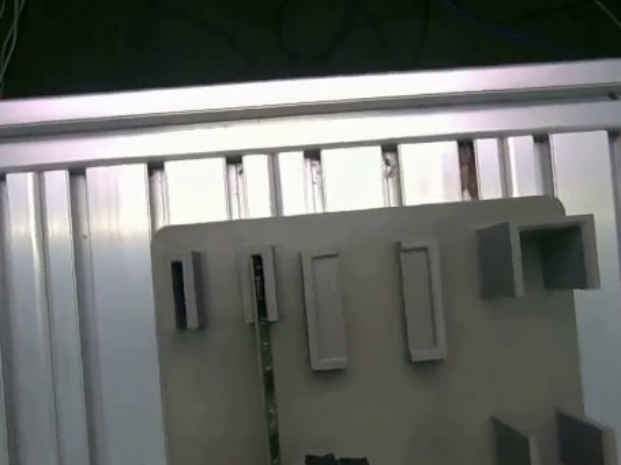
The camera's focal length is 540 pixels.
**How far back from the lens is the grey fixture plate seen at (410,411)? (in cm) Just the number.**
26.2

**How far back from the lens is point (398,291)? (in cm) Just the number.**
26.7

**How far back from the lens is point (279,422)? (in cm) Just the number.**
26.0

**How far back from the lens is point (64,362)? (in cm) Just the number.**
26.4

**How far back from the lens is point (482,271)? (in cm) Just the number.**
26.7

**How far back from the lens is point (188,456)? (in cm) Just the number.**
25.7

